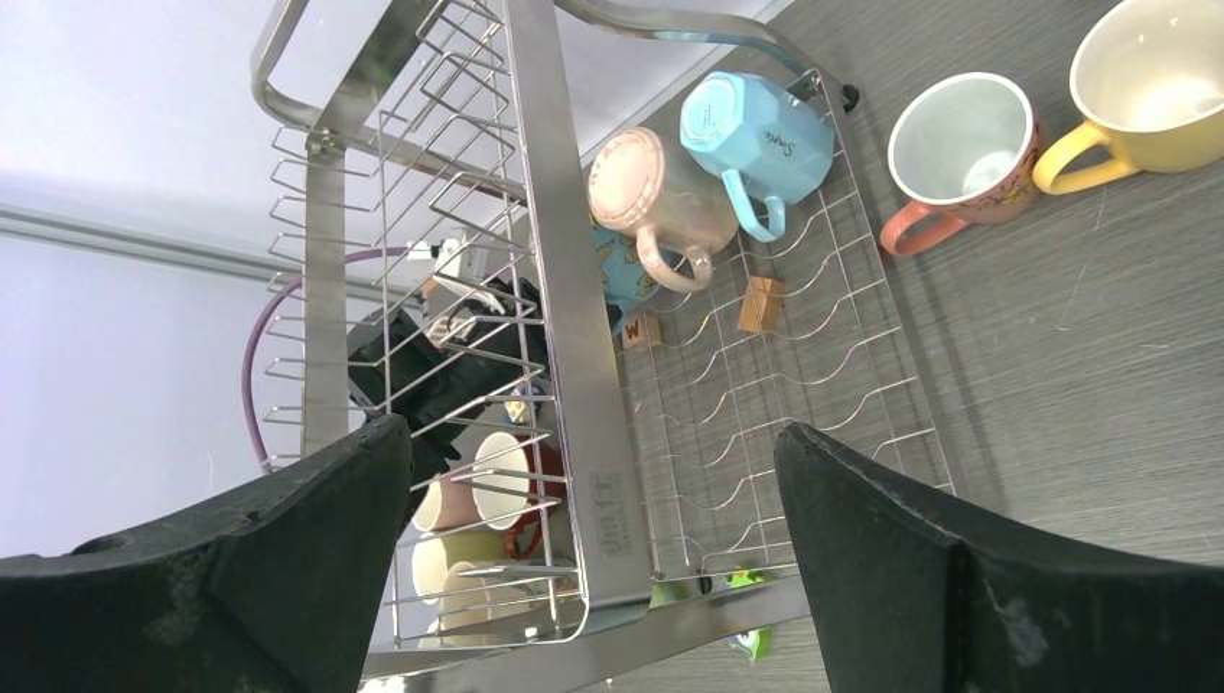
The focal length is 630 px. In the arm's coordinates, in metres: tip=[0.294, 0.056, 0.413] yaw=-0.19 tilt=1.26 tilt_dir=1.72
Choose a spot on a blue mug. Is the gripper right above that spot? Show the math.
Blue mug: at (754, 133)
Where the gripper would land: (1026, 476)
Gap right in the picture ~ -0.098 m
Gap up in the picture ~ 0.241 m
Picture right, in the arm's axes = (cos(yaw), sin(yaw)) = (cos(-0.19), sin(-0.19)) = (0.982, -0.189)
Picture up, in the arm's axes = (-sin(yaw), cos(yaw)) = (0.189, 0.982)
Move = gap right * picture right + gap up * picture up = -0.098 * (0.982, -0.189) + 0.241 * (0.189, 0.982) = (-0.051, 0.255) m
Goal = tip + move = (0.294, 0.056) + (-0.051, 0.255) = (0.243, 0.311) m
Distance to move = sqrt((-0.051)**2 + 0.255**2) = 0.260 m
Lined up (within 0.02 m)? 0.260 >= 0.02, so no
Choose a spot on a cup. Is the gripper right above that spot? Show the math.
Cup: at (966, 133)
Where the gripper would land: (1026, 476)
Gap right in the picture ~ 0.013 m, ignoring height (the point only appears left of the landing spot because of the viewpoint)
Gap up in the picture ~ 0.230 m
Picture right, in the arm's axes = (cos(yaw), sin(yaw)) = (cos(-0.19), sin(-0.19)) = (0.982, -0.189)
Picture up, in the arm's axes = (-sin(yaw), cos(yaw)) = (0.189, 0.982)
Move = gap right * picture right + gap up * picture up = 0.013 * (0.982, -0.189) + 0.230 * (0.189, 0.982) = (0.056, 0.223) m
Goal = tip + move = (0.294, 0.056) + (0.056, 0.223) = (0.350, 0.279) m
Distance to move = sqrt(0.056**2 + 0.223**2) = 0.230 m
Lined up (within 0.02 m)? 0.230 >= 0.02, so no
